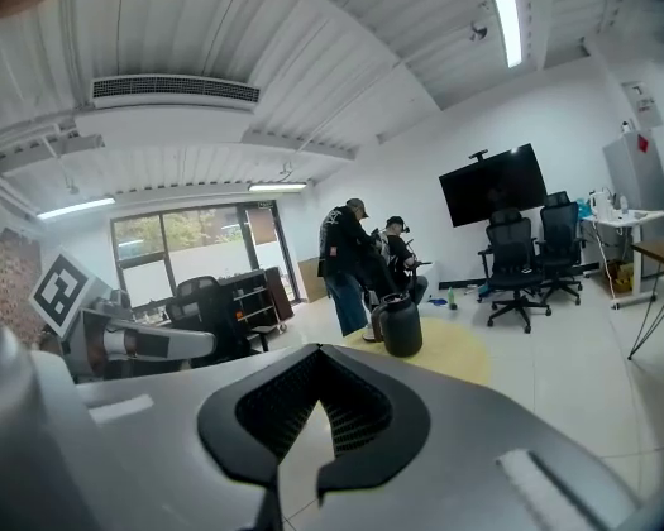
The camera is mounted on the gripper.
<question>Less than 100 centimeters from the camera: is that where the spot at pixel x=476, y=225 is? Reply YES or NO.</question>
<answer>NO</answer>
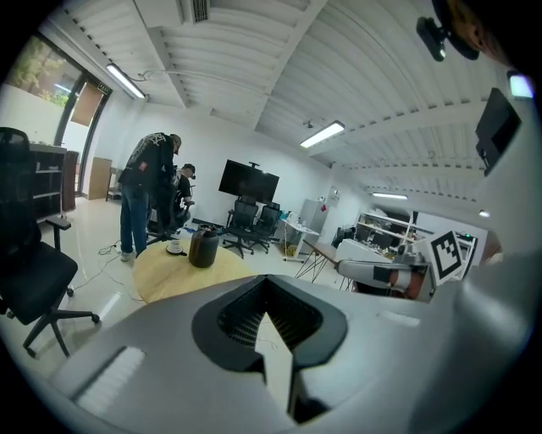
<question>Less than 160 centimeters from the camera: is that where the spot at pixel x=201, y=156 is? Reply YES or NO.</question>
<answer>NO</answer>
